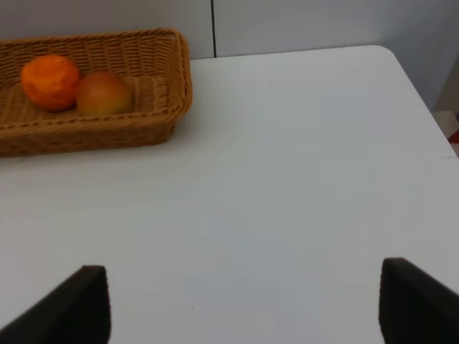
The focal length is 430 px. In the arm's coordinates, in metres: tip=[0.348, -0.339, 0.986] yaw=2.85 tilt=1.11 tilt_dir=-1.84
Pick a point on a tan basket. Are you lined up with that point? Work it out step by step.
Tan basket: at (86, 132)
Going straight down, the gripper lands: below the picture
Offset right in the picture ≈ -0.173 m
Offset up in the picture ≈ 0.302 m
Picture right, in the arm's axes = (cos(yaw), sin(yaw)) = (cos(2.85), sin(2.85)) = (-0.958, 0.287)
Picture up, in the arm's axes = (-sin(yaw), cos(yaw)) = (-0.287, -0.958)
Move = offset right × picture right + offset up × picture up = -0.173 × (-0.958, 0.287) + 0.302 × (-0.287, -0.958) = (0.079, -0.339) m
Goal = tip + move = (0.348, -0.339) + (0.079, -0.339) = (0.427, -0.678) m
Distance to move = √(0.079² + (-0.339)²) = 0.348 m
Lined up (within 0.02 m)? 0.348 ≥ 0.02, so no
